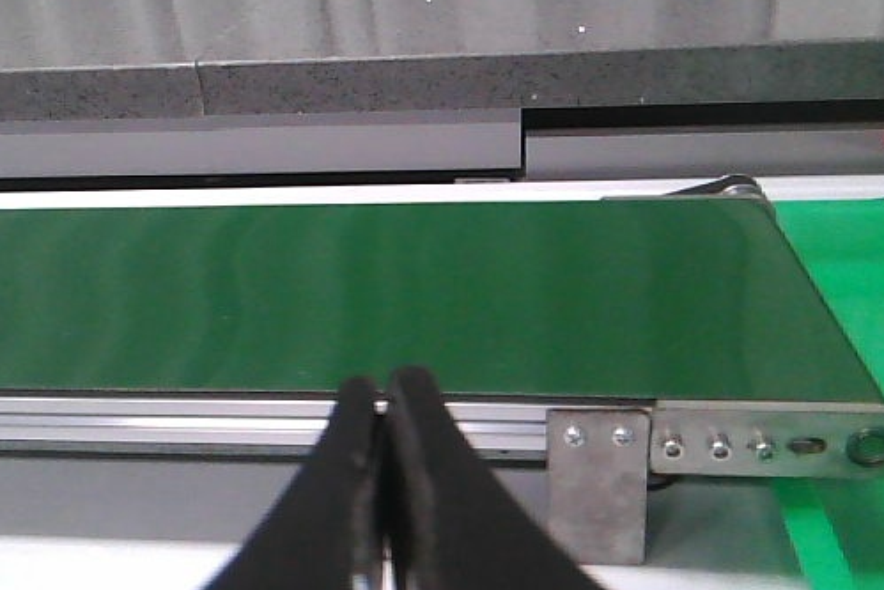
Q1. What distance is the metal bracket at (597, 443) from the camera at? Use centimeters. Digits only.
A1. 28.7

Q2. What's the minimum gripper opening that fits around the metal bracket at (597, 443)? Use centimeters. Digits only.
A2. 3.1

